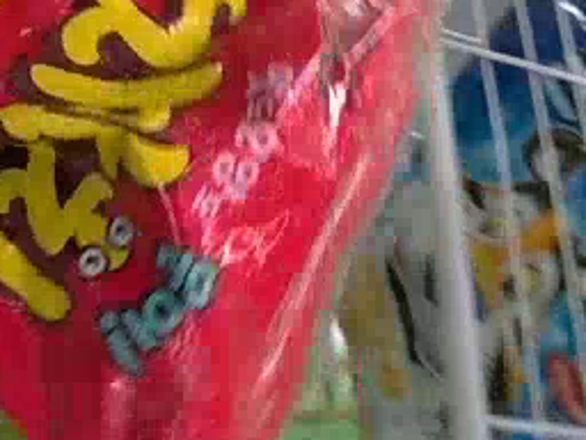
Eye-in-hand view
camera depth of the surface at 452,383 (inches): 11.9
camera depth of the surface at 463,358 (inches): 11.9
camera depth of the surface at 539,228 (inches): 19.3
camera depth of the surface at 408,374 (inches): 21.4
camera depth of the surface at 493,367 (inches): 19.6
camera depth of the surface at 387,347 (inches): 22.0
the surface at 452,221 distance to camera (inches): 12.9
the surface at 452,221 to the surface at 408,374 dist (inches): 9.2
